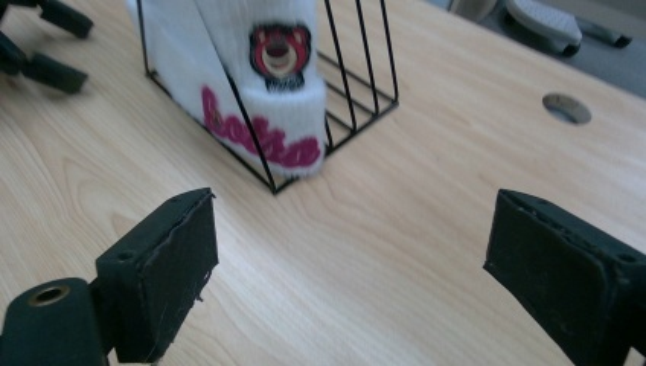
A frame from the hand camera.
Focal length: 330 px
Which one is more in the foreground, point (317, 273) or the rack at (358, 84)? point (317, 273)
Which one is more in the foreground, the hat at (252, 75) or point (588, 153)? hat at (252, 75)
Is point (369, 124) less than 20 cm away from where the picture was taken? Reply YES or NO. NO
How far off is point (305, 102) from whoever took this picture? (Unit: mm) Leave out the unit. 213
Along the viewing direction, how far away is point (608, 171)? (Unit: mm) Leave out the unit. 294
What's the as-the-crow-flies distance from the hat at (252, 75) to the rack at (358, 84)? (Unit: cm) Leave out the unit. 16.4
